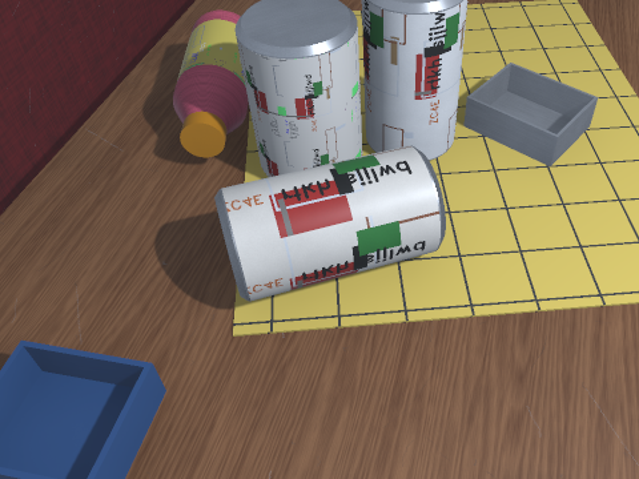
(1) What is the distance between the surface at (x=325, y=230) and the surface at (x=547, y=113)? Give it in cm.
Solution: 24
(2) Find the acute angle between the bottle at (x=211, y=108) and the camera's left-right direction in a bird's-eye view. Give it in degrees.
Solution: 89
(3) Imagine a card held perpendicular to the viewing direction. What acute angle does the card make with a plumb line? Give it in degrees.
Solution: 47
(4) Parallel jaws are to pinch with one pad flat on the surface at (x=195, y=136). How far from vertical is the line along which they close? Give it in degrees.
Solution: 90
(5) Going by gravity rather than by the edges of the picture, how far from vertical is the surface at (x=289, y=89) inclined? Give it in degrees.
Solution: 0
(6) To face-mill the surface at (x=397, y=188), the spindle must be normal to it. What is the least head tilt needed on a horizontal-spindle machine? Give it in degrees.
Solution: 62
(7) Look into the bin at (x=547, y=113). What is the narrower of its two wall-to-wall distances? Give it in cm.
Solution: 6
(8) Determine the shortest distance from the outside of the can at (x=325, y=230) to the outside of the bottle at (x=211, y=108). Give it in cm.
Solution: 7
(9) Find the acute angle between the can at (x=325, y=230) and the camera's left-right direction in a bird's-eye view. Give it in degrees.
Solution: 15
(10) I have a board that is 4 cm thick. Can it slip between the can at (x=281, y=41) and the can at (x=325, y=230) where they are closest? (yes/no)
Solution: No.
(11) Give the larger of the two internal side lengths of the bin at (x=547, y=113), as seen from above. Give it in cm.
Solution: 7
